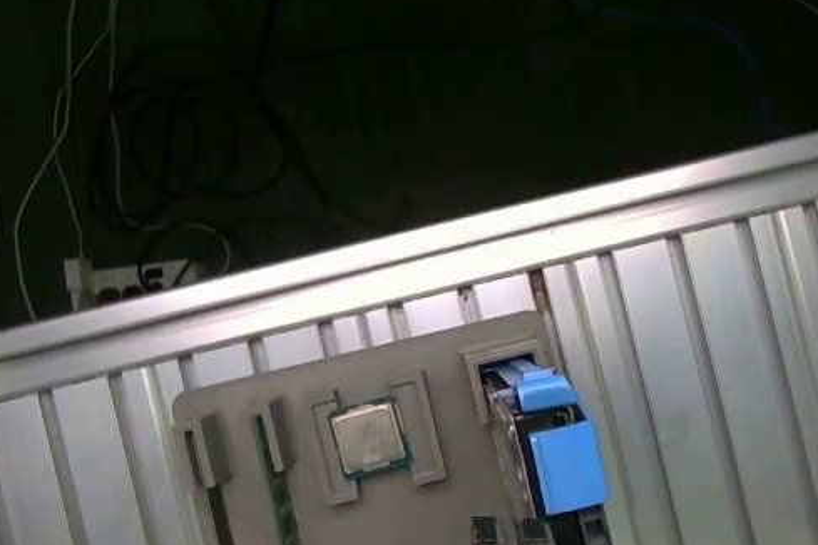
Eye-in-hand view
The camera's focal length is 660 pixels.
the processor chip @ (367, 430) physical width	3.5 centimetres
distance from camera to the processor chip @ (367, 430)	34.6 centimetres
